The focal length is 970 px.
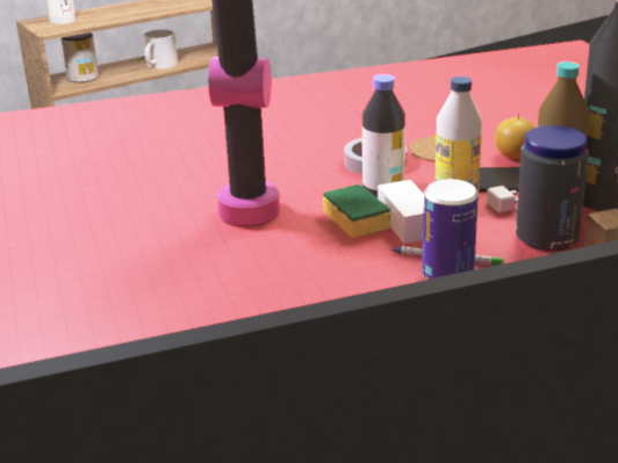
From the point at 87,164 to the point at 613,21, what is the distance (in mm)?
830

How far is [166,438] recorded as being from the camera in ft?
2.40

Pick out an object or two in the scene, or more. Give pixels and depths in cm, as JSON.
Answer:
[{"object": "jar", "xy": [552, 187], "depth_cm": 121.9}, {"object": "sponge", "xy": [357, 210], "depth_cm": 132.0}, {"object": "charger", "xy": [501, 199], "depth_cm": 135.6}, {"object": "block", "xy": [608, 228], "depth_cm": 122.4}]

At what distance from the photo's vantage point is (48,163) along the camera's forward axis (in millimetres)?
1570

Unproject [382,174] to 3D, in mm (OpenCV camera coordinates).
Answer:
(106, -82, 1398)

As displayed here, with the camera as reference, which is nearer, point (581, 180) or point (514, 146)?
point (581, 180)

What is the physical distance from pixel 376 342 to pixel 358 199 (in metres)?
0.61

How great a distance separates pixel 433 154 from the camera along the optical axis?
1543 mm

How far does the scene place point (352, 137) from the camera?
5.332ft

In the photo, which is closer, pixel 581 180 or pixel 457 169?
pixel 581 180

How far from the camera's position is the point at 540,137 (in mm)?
1230

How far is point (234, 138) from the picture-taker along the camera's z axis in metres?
1.31

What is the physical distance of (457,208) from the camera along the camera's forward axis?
1141 mm

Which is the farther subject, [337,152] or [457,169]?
[337,152]

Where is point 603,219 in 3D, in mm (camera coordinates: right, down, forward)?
(384, -15, 1243)

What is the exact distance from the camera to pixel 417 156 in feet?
5.06

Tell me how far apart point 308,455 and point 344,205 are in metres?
0.59

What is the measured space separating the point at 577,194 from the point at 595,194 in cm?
13.7
